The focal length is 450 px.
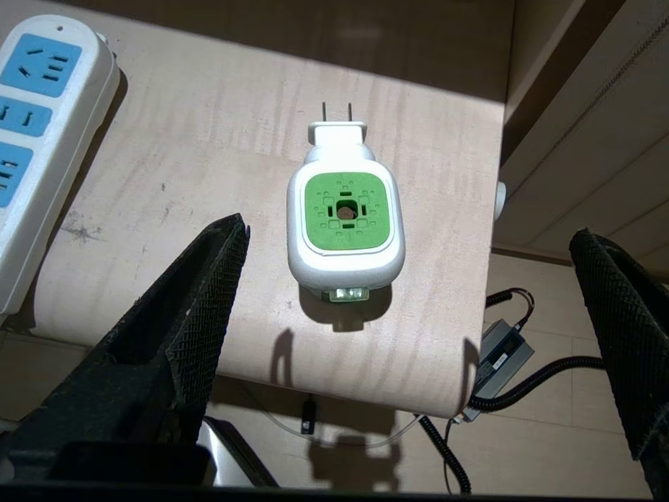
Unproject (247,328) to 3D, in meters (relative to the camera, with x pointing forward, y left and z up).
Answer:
(0.253, 0.048, -0.043)

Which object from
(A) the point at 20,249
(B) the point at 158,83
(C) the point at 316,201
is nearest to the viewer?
(C) the point at 316,201

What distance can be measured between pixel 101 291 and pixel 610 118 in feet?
2.043

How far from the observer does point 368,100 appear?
0.307m

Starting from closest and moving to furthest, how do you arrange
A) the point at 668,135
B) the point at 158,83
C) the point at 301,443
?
the point at 158,83 < the point at 668,135 < the point at 301,443

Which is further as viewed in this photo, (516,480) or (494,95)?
(516,480)

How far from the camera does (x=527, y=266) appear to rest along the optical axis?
1.141m

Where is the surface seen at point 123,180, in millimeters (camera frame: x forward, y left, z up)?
(282, 126, 42)

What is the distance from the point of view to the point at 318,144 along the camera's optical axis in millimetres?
205

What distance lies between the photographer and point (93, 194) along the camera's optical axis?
27.8cm

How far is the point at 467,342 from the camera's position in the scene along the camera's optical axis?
0.251 metres

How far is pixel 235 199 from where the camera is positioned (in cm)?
27.9

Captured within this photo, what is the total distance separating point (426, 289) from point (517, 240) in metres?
0.870

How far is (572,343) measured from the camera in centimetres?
107.0

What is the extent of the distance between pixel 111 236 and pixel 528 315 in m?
0.996

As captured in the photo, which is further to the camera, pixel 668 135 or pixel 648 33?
pixel 668 135

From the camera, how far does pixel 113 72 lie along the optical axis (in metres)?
0.284

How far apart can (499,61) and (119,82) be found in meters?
0.263

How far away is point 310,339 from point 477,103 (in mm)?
199

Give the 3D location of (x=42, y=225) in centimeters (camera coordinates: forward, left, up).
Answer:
(25.5, 15.6, 1.4)

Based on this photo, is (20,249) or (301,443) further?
(301,443)

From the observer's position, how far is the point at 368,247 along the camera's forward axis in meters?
0.184

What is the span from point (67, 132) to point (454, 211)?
22.5 cm
